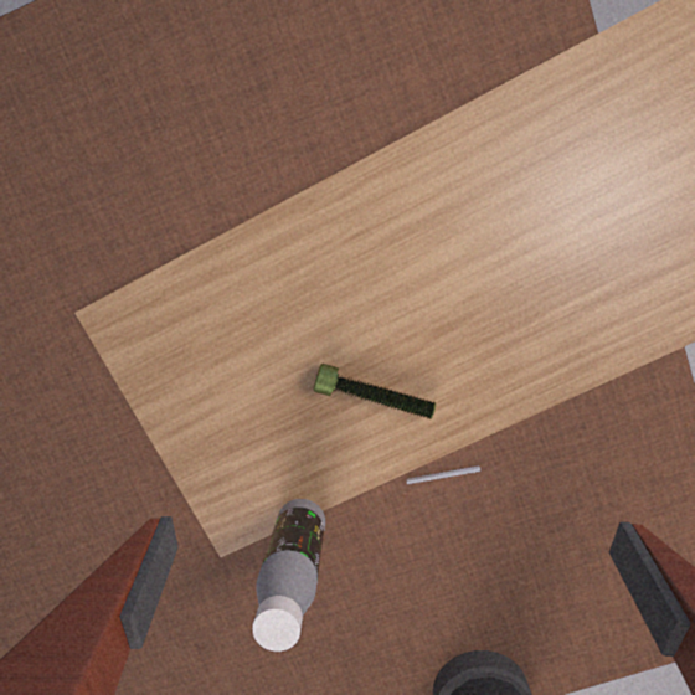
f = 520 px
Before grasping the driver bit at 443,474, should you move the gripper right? yes
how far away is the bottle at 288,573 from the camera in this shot approximately 35.7 cm
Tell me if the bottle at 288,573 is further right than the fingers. no
